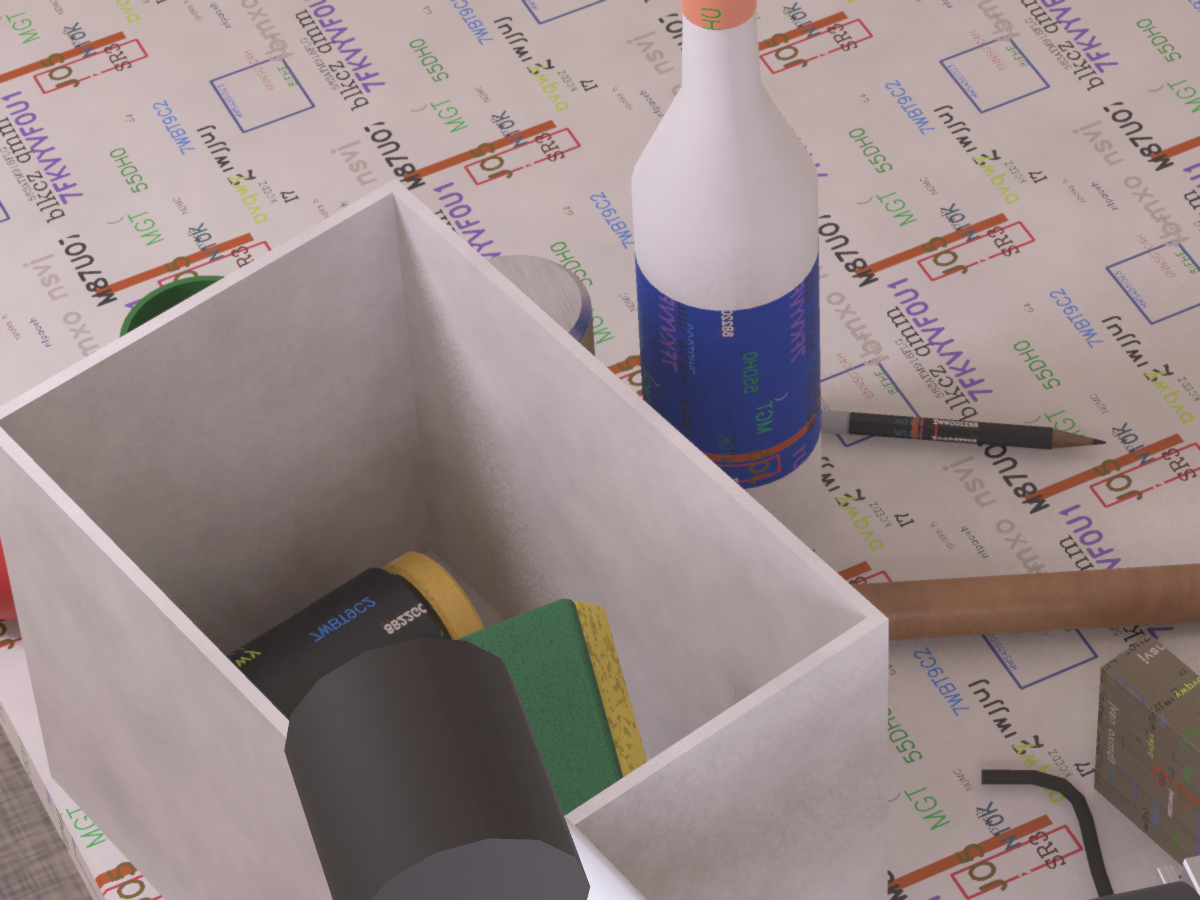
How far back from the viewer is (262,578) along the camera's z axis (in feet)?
6.428

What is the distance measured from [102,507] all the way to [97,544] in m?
0.117

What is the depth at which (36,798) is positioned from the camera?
306.5 centimetres

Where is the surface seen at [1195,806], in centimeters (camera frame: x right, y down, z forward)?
(23.6, 14.1, 186.2)

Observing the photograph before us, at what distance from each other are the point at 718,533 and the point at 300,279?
208 millimetres

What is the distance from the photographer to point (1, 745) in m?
3.095

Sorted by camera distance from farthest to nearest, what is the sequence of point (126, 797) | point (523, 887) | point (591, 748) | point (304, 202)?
point (304, 202), point (126, 797), point (591, 748), point (523, 887)

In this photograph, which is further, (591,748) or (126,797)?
(126,797)

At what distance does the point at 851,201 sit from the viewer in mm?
2160

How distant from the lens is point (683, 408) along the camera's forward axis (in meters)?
1.962

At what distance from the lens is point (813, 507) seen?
2031 mm

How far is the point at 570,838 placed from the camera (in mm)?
1395

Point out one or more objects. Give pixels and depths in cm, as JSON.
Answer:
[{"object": "pencil", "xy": [950, 430], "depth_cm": 205.1}]

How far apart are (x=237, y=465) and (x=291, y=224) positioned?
284 millimetres

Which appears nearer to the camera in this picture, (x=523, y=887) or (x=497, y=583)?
(x=523, y=887)

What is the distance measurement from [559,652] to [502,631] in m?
0.026

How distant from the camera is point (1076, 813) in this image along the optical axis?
75.34 inches

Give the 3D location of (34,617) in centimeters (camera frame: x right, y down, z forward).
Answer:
(-22.4, 6.6, 185.9)
